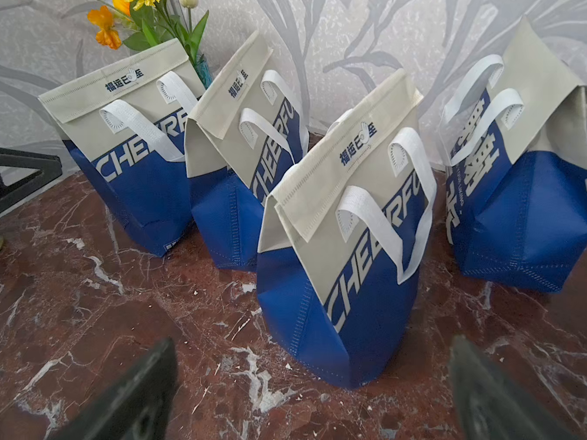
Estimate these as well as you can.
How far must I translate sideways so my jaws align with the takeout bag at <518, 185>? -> It comes to 0.227 m right.
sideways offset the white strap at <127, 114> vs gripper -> Just about 0.233 m left.
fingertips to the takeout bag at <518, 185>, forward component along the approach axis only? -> Around 0.228 m forward.
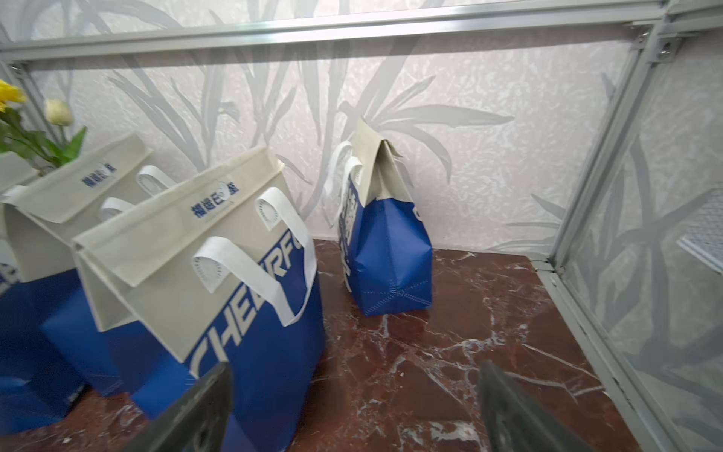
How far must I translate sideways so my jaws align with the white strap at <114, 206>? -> It comes to 0.254 m left.
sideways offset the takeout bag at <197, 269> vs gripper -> Just about 0.118 m left.
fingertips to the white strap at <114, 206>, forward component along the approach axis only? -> Around 0.184 m forward.
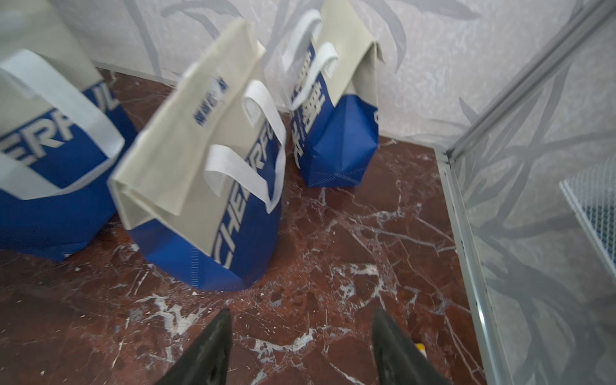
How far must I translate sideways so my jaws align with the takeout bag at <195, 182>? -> It comes to 0.079 m left.
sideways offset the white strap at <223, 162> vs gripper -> Just about 0.064 m left.
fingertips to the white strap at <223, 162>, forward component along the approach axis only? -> Around 0.104 m forward.
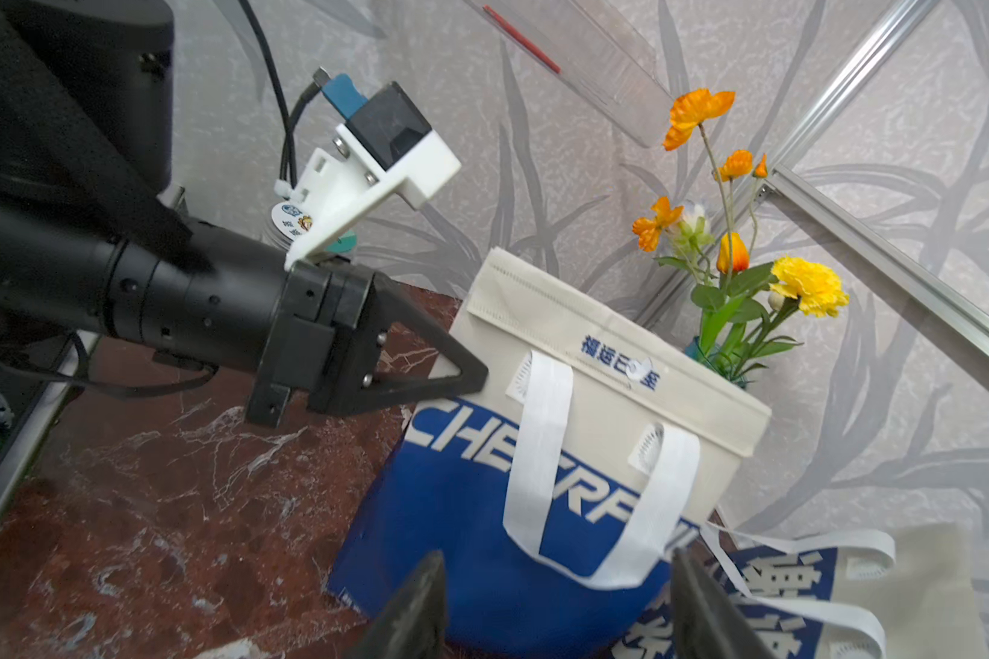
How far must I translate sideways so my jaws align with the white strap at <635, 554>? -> It comes to 0.048 m right.
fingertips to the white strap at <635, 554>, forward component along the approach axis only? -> Around 0.106 m forward.
